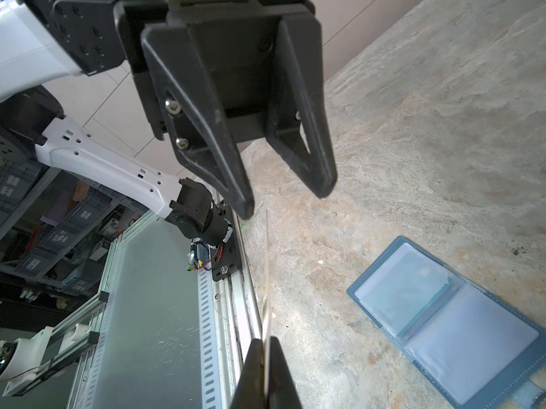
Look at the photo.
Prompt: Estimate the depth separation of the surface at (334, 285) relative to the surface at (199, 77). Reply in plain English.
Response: Behind the surface at (199, 77), at a greater camera distance, sits the surface at (334, 285), by 9.7 inches.

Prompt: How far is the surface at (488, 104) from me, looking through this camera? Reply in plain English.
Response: The camera sees the surface at (488, 104) at a depth of 14.3 inches.

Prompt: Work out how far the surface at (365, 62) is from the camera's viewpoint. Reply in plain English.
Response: The distance from the camera to the surface at (365, 62) is 22.5 inches.

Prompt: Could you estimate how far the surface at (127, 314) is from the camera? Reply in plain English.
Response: The distance from the camera to the surface at (127, 314) is 22.3 inches.

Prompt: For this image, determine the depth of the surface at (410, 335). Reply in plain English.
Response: From the look of it, the surface at (410, 335) is 10.1 inches from the camera.

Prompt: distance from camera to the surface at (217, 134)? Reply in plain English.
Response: The surface at (217, 134) lies at roughly 3.5 inches from the camera.

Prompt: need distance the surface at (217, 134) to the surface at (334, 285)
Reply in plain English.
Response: Measured point to point, the surface at (217, 134) and the surface at (334, 285) are 12.1 inches apart.

